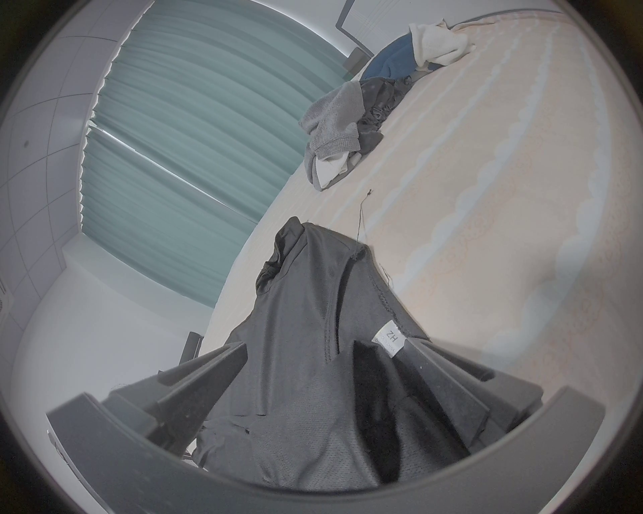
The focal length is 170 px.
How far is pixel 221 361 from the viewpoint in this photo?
6.6 cm

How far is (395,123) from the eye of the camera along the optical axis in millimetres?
248

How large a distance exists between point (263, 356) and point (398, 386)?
19.0cm

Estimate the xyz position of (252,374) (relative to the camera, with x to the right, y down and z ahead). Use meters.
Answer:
(-0.103, 0.175, 0.218)

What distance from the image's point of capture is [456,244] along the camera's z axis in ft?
0.31

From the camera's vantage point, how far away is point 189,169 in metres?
1.23

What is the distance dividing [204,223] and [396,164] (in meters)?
1.90

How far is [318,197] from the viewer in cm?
36.8

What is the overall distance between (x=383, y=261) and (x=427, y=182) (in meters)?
0.09

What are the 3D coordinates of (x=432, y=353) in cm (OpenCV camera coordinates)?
(5.3, 4.6, 6.7)

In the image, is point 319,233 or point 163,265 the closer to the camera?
point 319,233

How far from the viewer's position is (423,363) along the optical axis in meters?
0.07

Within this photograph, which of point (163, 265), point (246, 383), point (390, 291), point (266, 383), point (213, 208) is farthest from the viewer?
point (163, 265)

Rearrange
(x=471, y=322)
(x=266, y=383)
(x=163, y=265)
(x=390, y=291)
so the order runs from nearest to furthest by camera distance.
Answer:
(x=471, y=322) → (x=390, y=291) → (x=266, y=383) → (x=163, y=265)

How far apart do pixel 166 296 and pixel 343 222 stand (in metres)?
2.77

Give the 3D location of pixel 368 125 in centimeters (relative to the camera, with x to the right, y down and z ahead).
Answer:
(8.8, -24.7, 27.1)

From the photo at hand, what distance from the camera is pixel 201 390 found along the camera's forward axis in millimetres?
51

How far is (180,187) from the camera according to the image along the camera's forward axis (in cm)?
130.2

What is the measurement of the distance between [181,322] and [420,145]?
2798 millimetres

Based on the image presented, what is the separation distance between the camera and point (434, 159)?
0.14 meters

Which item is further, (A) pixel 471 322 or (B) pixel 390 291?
(B) pixel 390 291

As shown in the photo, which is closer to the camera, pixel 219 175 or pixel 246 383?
pixel 246 383

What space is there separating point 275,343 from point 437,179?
0.26m
